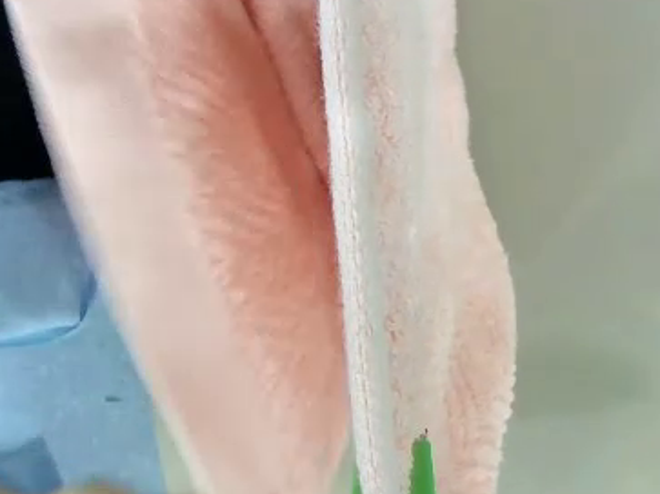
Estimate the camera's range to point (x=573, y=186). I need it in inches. 18.0 in.
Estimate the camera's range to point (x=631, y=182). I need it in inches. 17.5 in.
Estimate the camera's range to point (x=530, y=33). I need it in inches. 17.5 in.
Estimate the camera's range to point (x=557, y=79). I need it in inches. 17.6 in.
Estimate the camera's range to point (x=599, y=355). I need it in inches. 18.6 in.
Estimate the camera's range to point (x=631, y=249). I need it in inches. 17.8 in.
